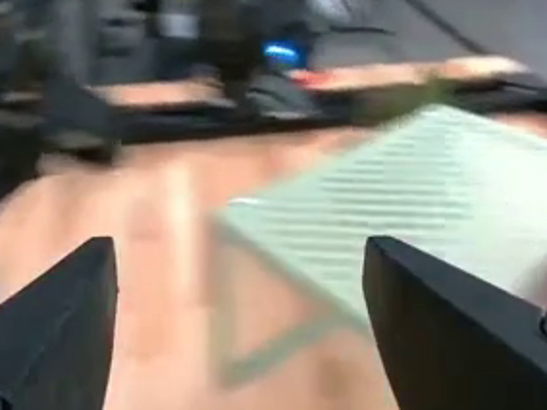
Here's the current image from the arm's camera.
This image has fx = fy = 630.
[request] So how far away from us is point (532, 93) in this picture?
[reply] ~0.776 m.
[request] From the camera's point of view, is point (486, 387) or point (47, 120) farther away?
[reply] Point (47, 120).
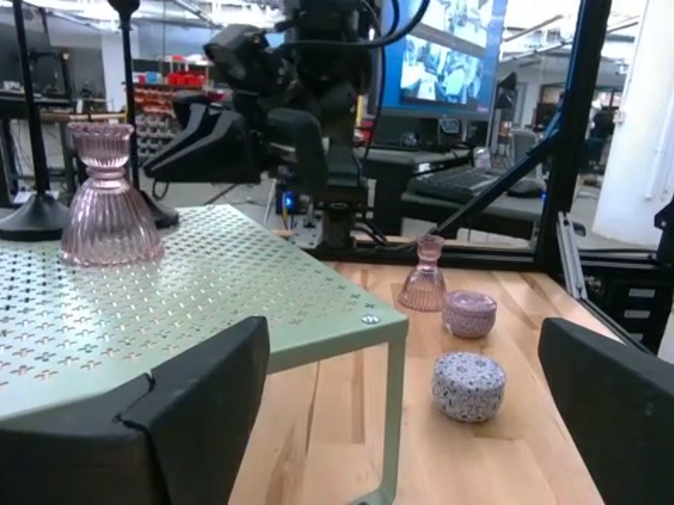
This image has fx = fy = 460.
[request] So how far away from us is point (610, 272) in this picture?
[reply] ~0.751 m.
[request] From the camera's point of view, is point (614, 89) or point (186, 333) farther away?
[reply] Point (614, 89).
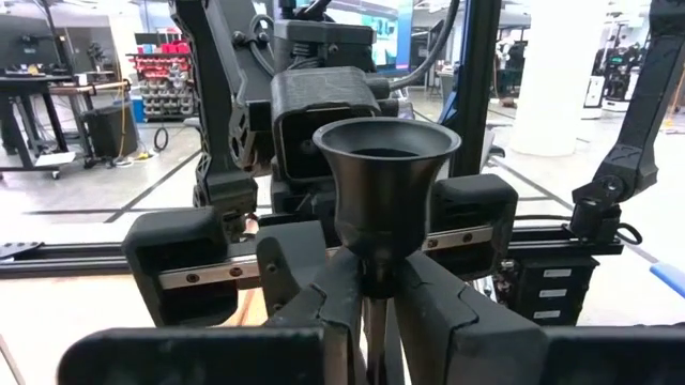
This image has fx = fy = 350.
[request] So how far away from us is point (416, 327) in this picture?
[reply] ~0.077 m.
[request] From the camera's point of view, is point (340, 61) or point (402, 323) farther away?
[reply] Point (340, 61).
